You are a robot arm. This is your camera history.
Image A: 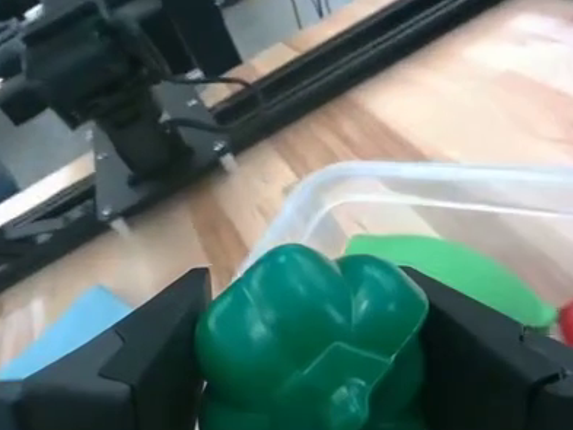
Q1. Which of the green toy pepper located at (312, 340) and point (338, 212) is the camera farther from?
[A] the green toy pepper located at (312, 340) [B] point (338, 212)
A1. [B]

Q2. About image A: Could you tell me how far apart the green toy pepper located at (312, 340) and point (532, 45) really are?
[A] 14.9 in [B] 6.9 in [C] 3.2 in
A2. [A]

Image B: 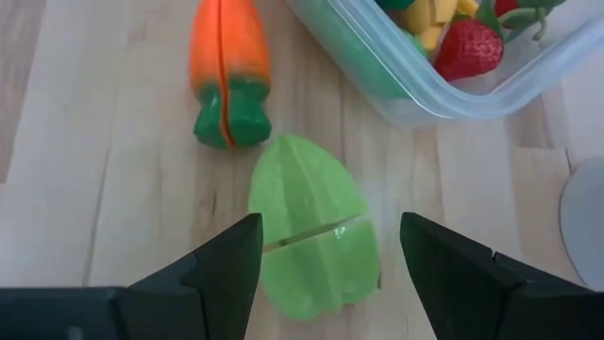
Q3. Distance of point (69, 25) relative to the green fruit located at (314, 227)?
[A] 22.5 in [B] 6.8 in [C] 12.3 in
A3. [B]

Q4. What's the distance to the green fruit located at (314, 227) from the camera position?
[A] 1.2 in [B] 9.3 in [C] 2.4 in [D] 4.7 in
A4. [D]

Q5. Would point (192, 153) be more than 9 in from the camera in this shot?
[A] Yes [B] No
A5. [B]

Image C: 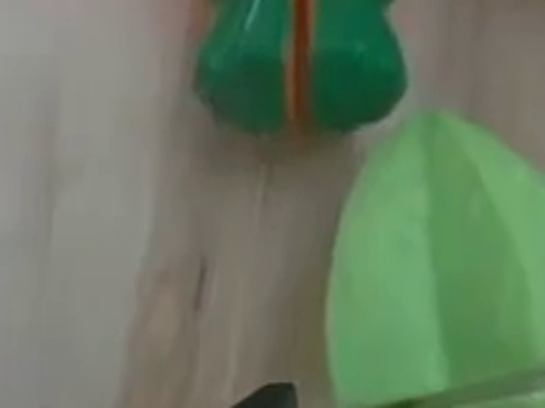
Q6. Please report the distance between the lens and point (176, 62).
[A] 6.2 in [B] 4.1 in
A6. [A]

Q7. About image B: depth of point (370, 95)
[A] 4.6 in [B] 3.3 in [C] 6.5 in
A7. [C]

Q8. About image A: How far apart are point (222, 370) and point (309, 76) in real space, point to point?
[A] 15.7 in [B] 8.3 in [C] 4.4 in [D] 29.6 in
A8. [A]

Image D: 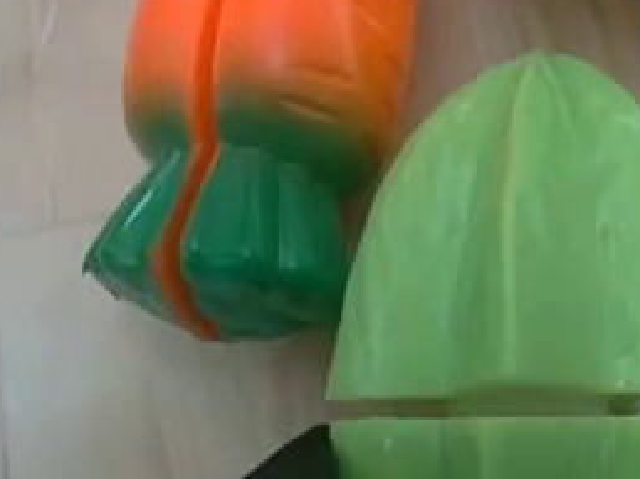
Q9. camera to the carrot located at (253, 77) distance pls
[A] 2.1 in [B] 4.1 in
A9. [B]

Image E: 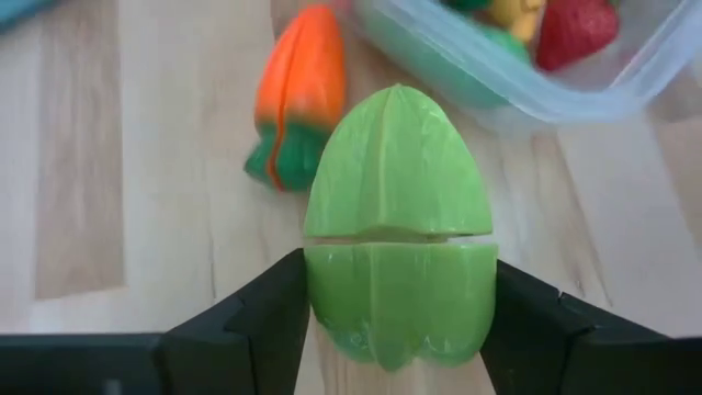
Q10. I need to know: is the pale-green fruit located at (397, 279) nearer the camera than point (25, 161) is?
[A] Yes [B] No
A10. [A]

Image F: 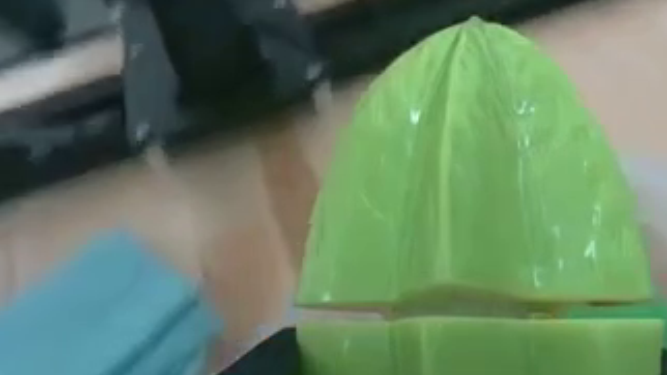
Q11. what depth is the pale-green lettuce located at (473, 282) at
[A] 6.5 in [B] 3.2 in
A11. [B]

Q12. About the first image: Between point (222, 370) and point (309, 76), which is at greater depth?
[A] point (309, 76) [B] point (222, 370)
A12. [A]

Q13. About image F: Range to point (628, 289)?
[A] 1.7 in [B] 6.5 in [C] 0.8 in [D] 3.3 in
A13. [D]

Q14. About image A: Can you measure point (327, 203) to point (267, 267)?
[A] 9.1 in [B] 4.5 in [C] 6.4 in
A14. [C]

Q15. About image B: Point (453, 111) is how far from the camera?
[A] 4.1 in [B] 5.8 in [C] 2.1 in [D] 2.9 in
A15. [A]

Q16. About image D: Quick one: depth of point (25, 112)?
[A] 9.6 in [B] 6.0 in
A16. [B]

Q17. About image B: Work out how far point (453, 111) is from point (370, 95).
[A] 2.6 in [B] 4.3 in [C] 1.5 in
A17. [A]

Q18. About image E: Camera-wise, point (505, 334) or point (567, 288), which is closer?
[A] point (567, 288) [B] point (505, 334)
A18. [B]

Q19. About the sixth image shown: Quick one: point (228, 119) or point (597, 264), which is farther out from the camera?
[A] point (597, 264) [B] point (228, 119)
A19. [B]

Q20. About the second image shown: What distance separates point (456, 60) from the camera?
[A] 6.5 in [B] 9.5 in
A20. [A]

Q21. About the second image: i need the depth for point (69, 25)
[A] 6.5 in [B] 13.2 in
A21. [A]

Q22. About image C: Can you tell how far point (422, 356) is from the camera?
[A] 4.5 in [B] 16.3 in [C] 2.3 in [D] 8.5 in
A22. [A]

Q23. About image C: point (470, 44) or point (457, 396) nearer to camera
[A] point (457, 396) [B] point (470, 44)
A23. [A]

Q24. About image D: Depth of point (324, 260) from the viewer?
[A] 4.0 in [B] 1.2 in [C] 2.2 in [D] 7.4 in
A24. [A]

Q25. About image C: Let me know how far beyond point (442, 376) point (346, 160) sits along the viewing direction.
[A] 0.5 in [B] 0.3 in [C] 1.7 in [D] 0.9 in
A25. [C]

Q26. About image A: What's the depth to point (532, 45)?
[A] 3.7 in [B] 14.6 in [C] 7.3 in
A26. [B]

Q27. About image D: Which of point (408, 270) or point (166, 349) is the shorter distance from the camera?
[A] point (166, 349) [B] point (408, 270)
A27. [B]

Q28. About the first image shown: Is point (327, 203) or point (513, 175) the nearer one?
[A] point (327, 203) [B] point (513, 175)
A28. [B]

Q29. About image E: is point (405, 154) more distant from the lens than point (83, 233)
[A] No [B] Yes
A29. [A]

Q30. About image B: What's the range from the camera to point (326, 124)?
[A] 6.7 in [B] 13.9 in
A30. [A]

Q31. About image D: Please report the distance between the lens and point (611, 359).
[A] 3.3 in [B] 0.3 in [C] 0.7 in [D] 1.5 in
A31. [A]

